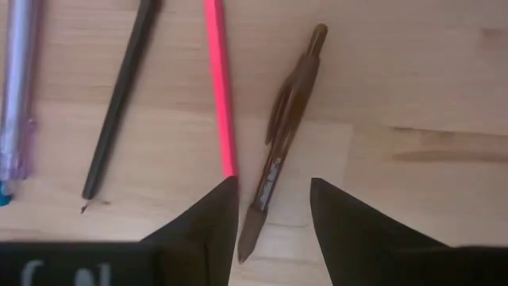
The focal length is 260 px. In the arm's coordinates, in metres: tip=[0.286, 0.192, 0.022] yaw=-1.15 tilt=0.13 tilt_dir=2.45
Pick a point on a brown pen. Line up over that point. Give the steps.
Brown pen: at (279, 139)
Where the gripper would land: (280, 156)
Offset right in the image ≈ -0.001 m
Offset up in the image ≈ 0.009 m
Image right, in the arm's axes = (cos(yaw), sin(yaw)) = (cos(-1.15), sin(-1.15)) = (0.408, -0.913)
Image up, in the arm's axes = (-sin(yaw), cos(yaw)) = (0.913, 0.408)
Move = offset right * image right + offset up * image up = -0.001 * (0.408, -0.913) + 0.009 * (0.913, 0.408) = (0.008, 0.005) m
Goal = tip + move = (0.286, 0.192) + (0.008, 0.005) = (0.294, 0.197) m
Length of the move = sqrt(0.008^2 + 0.005^2) = 0.009 m
Lined up already (within 0.02 m)? 0.009 < 0.02, so yes
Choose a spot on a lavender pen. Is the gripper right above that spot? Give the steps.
Lavender pen: at (17, 87)
Where the gripper would land: (280, 156)
Offset right in the image ≈ -0.140 m
Offset up in the image ≈ 0.034 m
Image right, in the arm's axes = (cos(yaw), sin(yaw)) = (cos(-1.15), sin(-1.15)) = (0.408, -0.913)
Image up, in the arm's axes = (-sin(yaw), cos(yaw)) = (0.913, 0.408)
Move = offset right * image right + offset up * image up = -0.140 * (0.408, -0.913) + 0.034 * (0.913, 0.408) = (-0.026, 0.142) m
Goal = tip + move = (0.286, 0.192) + (-0.026, 0.142) = (0.260, 0.334) m
Length of the move = sqrt((-0.026)^2 + 0.142^2) = 0.144 m
Lined up (within 0.02 m)? 0.144 >= 0.02, so no
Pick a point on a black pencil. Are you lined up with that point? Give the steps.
Black pencil: at (119, 94)
Where the gripper would land: (280, 156)
Offset right in the image ≈ -0.084 m
Offset up in the image ≈ 0.031 m
Image right, in the arm's axes = (cos(yaw), sin(yaw)) = (cos(-1.15), sin(-1.15)) = (0.408, -0.913)
Image up, in the arm's axes = (-sin(yaw), cos(yaw)) = (0.913, 0.408)
Move = offset right * image right + offset up * image up = -0.084 * (0.408, -0.913) + 0.031 * (0.913, 0.408) = (-0.006, 0.089) m
Goal = tip + move = (0.286, 0.192) + (-0.006, 0.089) = (0.280, 0.281) m
Length of the move = sqrt((-0.006)^2 + 0.089^2) = 0.089 m
Lined up (within 0.02 m)? 0.089 >= 0.02, so no
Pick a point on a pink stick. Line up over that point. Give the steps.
Pink stick: at (220, 87)
Where the gripper would land: (280, 156)
Offset right in the image ≈ -0.031 m
Offset up in the image ≈ 0.036 m
Image right, in the arm's axes = (cos(yaw), sin(yaw)) = (cos(-1.15), sin(-1.15)) = (0.408, -0.913)
Image up, in the arm's axes = (-sin(yaw), cos(yaw)) = (0.913, 0.408)
Move = offset right * image right + offset up * image up = -0.031 * (0.408, -0.913) + 0.036 * (0.913, 0.408) = (0.020, 0.043) m
Goal = tip + move = (0.286, 0.192) + (0.020, 0.043) = (0.306, 0.235) m
Length of the move = sqrt(0.020^2 + 0.043^2) = 0.047 m
Lined up already (within 0.02 m)? 0.047 >= 0.02, so no
